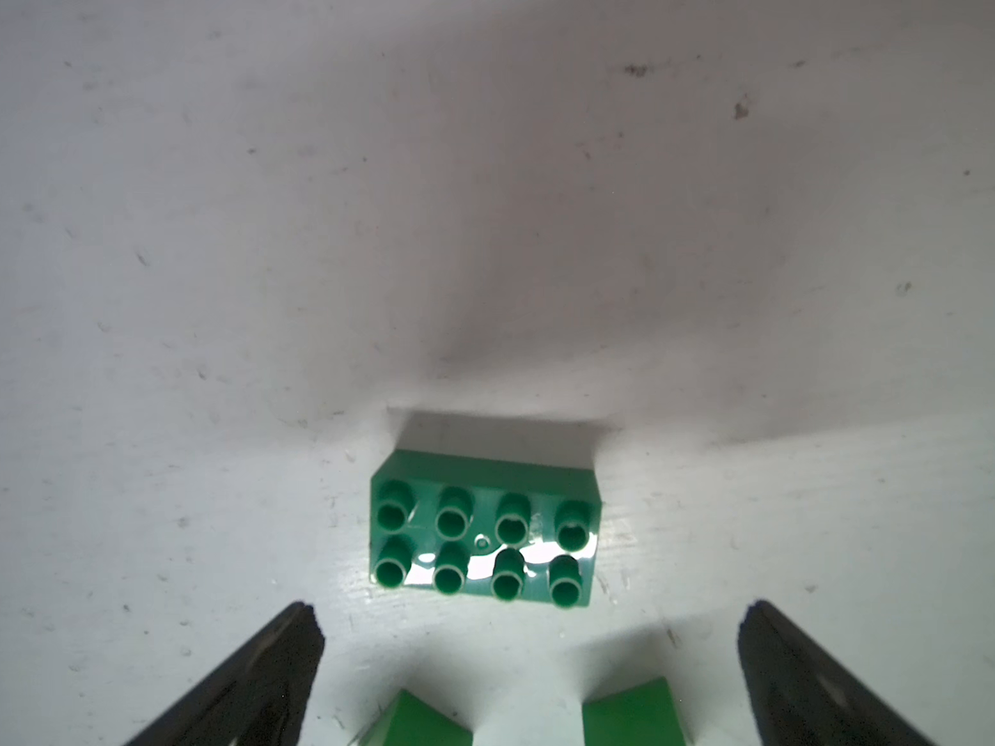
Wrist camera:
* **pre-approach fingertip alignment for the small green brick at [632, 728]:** right by 33 mm; down by 70 mm
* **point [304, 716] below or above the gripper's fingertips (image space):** below
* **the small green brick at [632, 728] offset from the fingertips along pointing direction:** 16 mm
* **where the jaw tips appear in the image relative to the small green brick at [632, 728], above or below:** above
